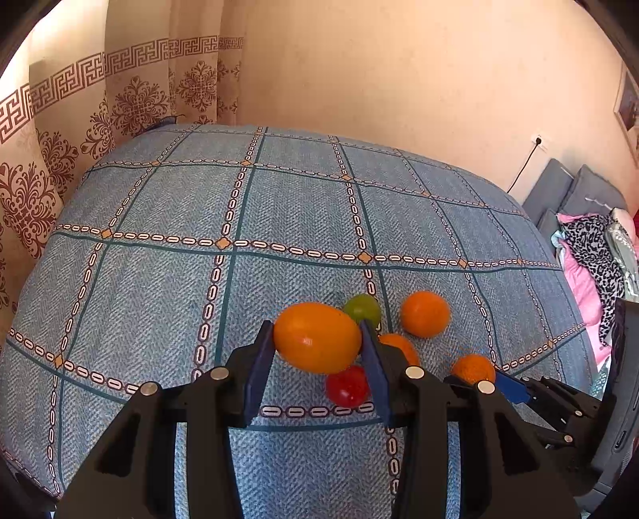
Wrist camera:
How far from the camera would you say the spot at pixel 166,359 is?
[A] 13.1 cm
[B] 6.2 cm
A
Tell me the distance between the camera and the spot at pixel 337,438.
[A] 12.7 cm
[B] 6.1 cm
A
Camera-to-spot at pixel 303,255 range?
[A] 20.9 cm
[B] 46.0 cm
A
Between the spot at pixel 338,174 and the spot at pixel 337,438, what's the distance?
[A] 60.7 cm
[B] 28.9 cm
B
